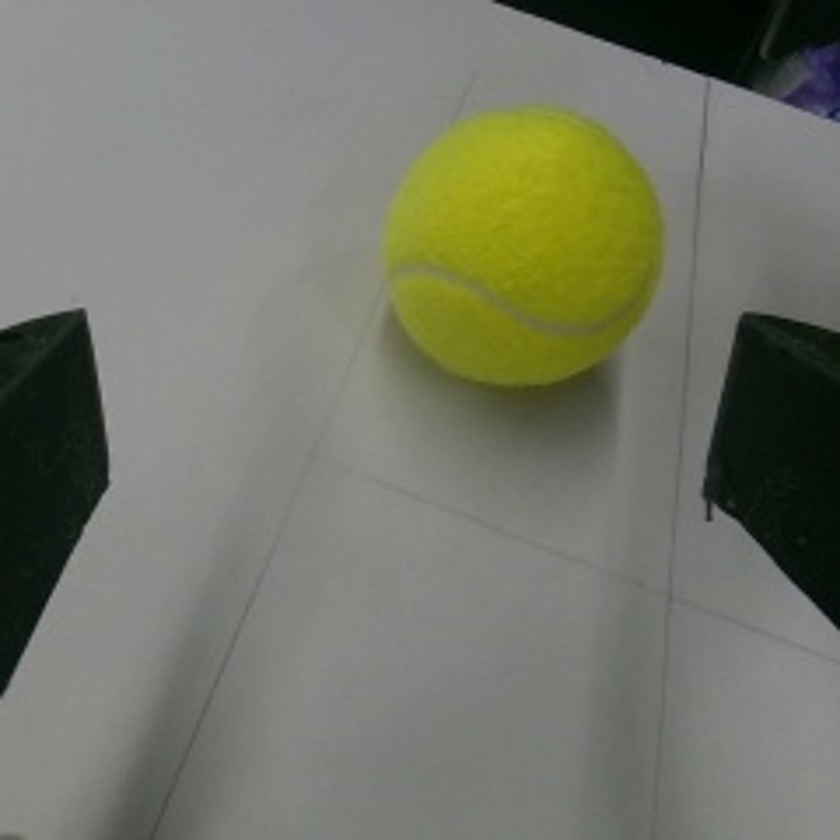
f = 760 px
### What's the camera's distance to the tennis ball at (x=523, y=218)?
15.8 cm

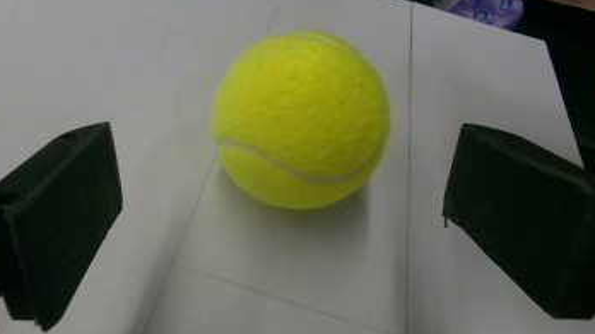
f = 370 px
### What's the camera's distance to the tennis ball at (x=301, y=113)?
11.4 cm

